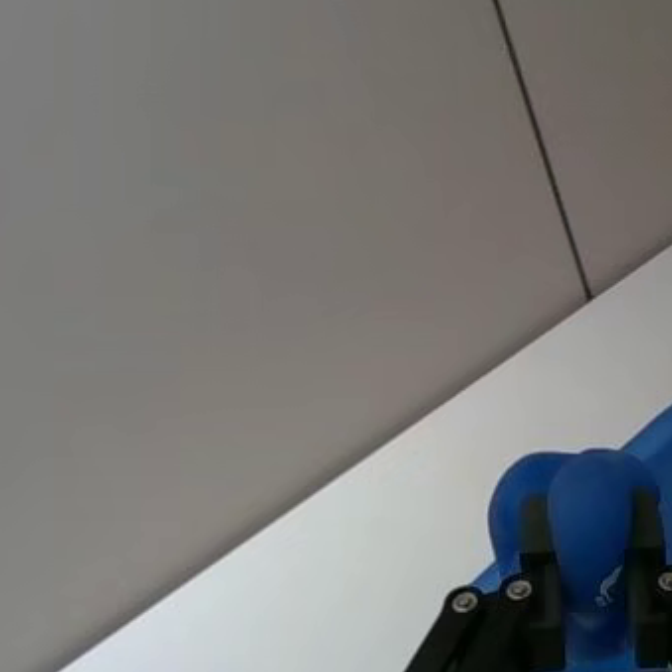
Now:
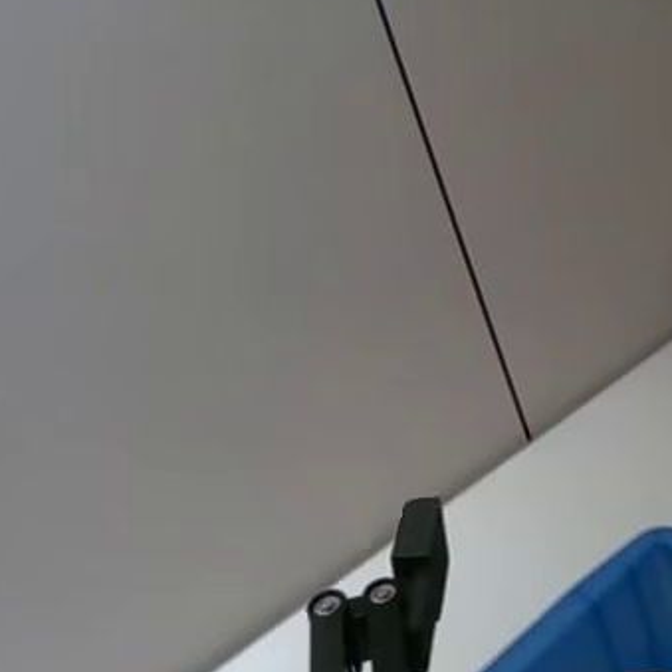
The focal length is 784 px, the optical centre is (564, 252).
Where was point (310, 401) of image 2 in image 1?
[379, 251]
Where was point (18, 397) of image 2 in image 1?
[102, 235]
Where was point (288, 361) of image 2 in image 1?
[357, 210]
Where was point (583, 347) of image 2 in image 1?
[642, 208]
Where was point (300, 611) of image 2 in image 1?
[375, 452]
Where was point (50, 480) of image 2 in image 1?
[137, 318]
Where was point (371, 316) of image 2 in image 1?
[437, 167]
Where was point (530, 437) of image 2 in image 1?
[590, 294]
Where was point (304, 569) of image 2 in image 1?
[377, 414]
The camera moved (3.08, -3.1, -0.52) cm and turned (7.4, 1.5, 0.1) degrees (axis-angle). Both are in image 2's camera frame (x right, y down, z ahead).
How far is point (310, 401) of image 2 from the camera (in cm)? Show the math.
Match in image 1: (379, 251)
Lens distortion: small
With the camera's turn undone = (379, 251) rotated by (-7.4, -1.5, -0.1) degrees = (356, 353)
Parallax in y = 353 - 401 = -48 px
Pixels from centre = 353 - 252 = 101 px
Depth = (focal length · move down - pixels from centre · move ahead) / parallax = (784 · (-3.1) - 101 · (-0.52)) / (-48) = (-2430.4 - (-52.52)) / (-48) = -2377.88 / (-48) = 49.5 cm
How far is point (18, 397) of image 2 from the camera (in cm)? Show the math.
Match in image 1: (102, 235)
Lens distortion: too large to triangulate
Depth ≈ 38.9 cm
